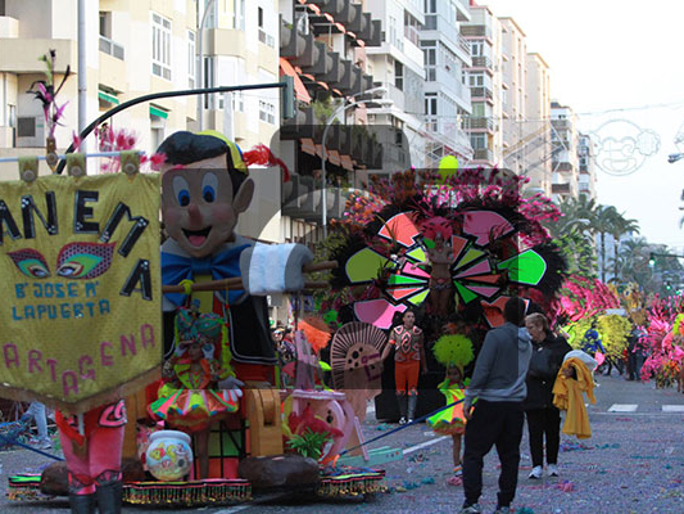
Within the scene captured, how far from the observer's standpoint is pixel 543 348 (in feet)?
46.8

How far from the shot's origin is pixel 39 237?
910 centimetres

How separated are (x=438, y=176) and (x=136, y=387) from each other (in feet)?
27.4

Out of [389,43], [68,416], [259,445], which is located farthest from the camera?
[389,43]

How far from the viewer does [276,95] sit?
2036 inches

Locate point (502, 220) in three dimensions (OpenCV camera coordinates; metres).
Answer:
(1.84, -0.42, 16.60)

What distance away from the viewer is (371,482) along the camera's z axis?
11.7 m

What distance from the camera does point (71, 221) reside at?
29.8 ft

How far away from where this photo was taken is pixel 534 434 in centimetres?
1394

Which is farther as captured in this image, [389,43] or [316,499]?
[389,43]

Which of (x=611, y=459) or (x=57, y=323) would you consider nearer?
(x=57, y=323)

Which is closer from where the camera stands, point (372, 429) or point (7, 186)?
point (7, 186)

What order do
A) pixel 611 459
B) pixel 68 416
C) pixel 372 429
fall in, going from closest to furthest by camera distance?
pixel 68 416, pixel 611 459, pixel 372 429

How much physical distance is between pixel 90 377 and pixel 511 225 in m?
8.46

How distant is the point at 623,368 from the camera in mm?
51741

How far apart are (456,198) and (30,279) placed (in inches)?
336

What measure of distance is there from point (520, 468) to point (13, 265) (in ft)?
24.0

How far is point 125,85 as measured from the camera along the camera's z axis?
1505 inches

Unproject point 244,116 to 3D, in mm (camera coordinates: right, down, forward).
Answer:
(-3179, -4581, 47243)

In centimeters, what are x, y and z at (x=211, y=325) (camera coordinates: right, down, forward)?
(-104, 55, 1153)

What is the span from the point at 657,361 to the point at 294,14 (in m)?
26.9

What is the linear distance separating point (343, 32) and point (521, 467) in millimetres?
50967

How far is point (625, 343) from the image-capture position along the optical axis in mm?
41080
